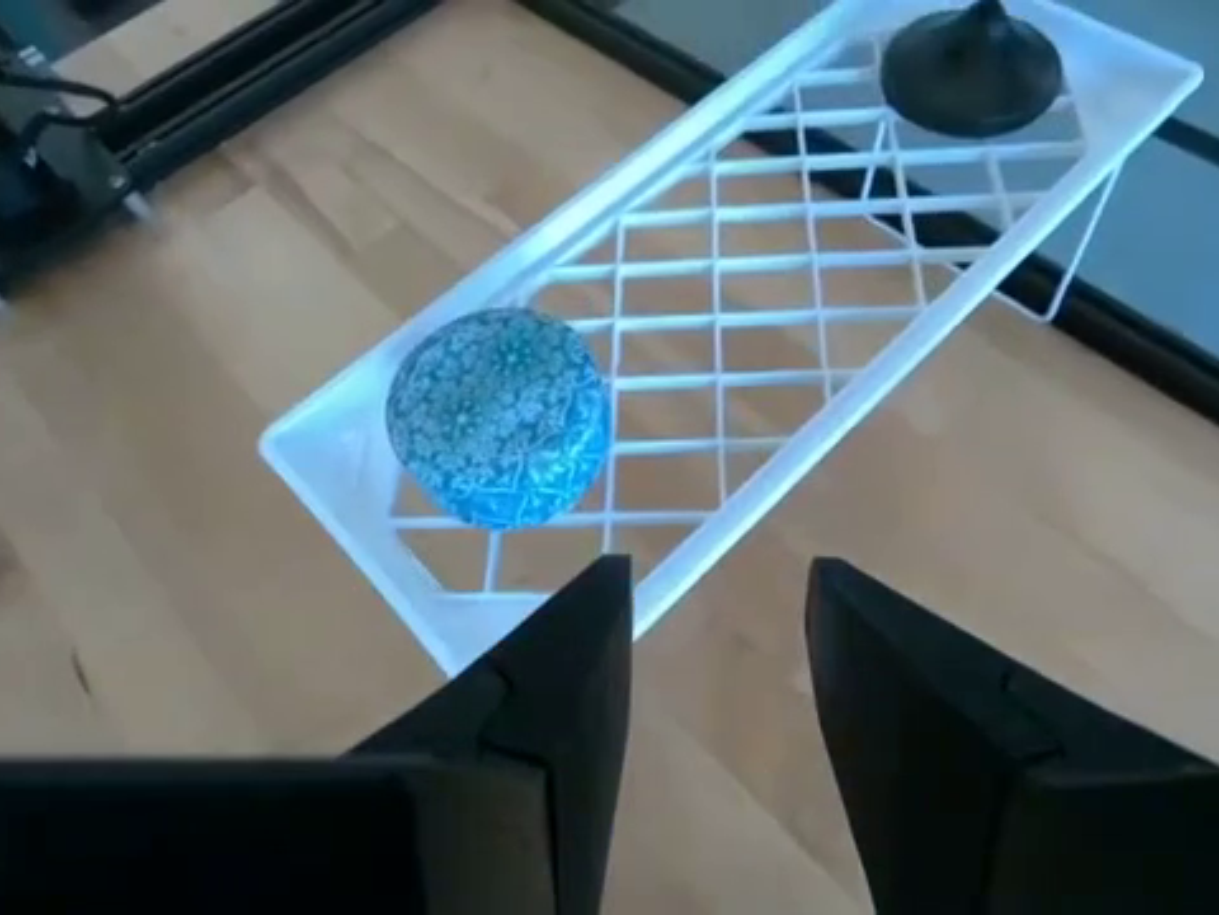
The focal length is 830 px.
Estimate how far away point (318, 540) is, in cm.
42.3
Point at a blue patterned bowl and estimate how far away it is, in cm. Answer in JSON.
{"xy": [499, 413], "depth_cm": 22.8}
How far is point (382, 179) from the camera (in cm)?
54.7
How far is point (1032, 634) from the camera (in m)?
0.368
